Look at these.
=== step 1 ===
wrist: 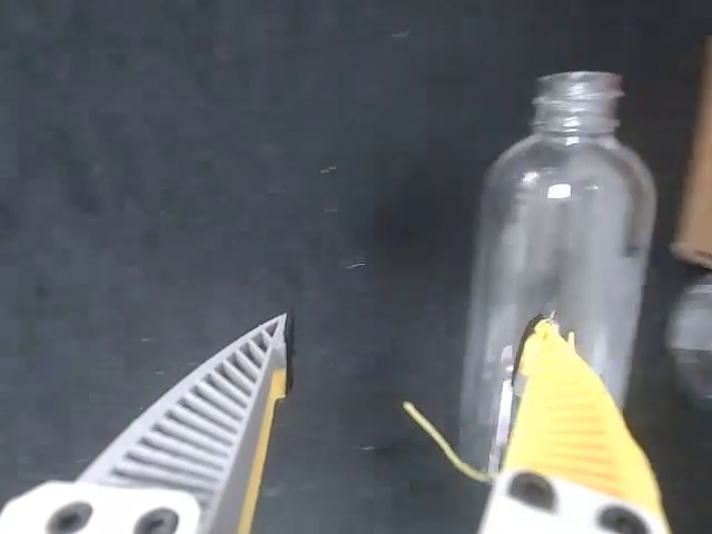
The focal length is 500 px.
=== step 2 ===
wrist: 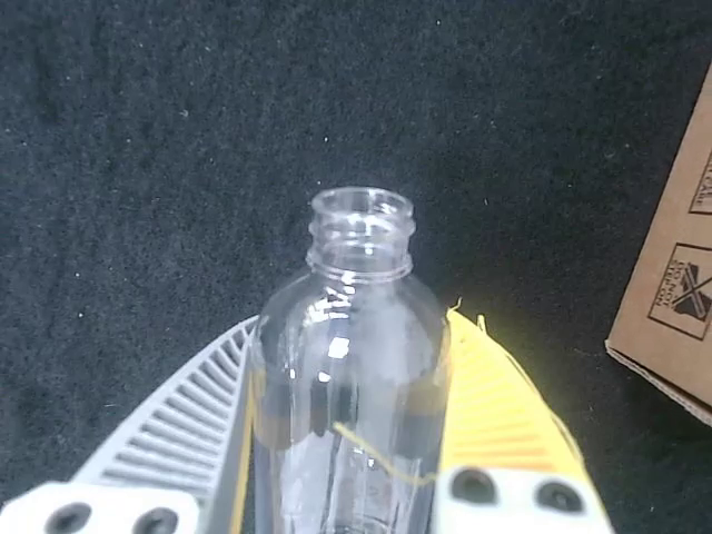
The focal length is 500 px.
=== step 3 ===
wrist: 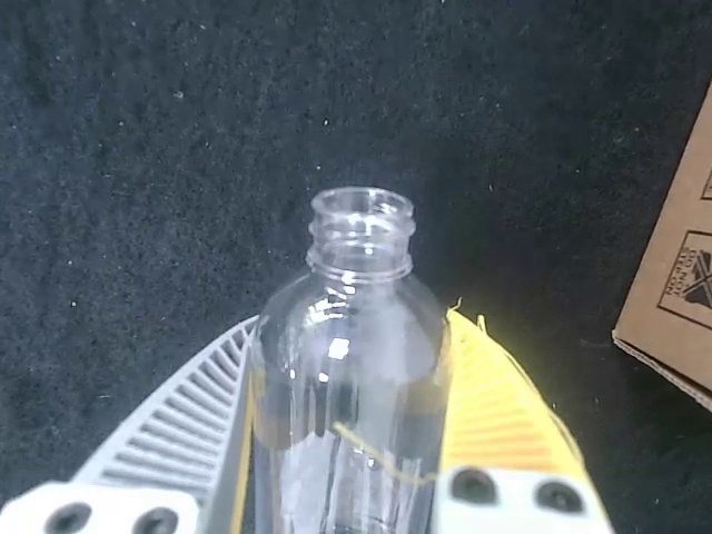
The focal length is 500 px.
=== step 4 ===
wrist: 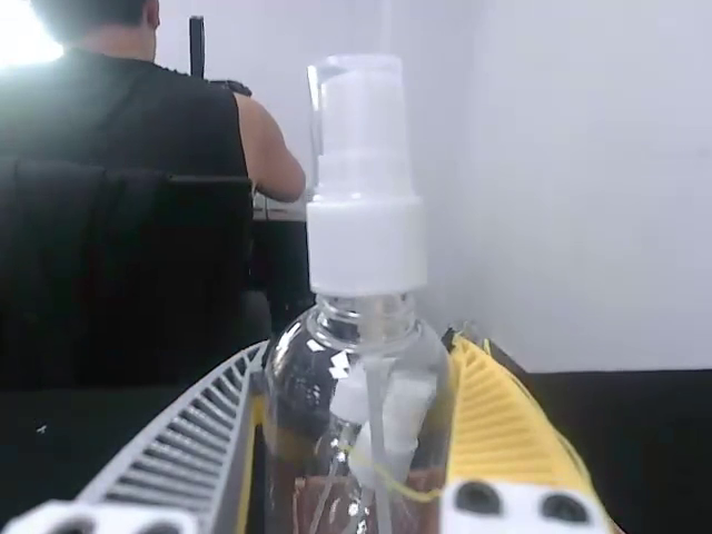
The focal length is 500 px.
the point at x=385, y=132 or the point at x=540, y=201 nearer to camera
Closer: the point at x=385, y=132
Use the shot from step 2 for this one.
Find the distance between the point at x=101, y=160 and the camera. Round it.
The camera is 16 cm from the point at x=101, y=160.
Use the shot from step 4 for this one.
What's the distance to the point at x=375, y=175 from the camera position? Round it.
10 cm from the camera.
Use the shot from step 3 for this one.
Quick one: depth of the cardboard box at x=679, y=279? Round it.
Maybe 14 cm.
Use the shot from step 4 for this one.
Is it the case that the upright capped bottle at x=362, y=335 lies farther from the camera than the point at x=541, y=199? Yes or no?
no
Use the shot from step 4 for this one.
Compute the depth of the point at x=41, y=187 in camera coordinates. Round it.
Looks like 53 cm.
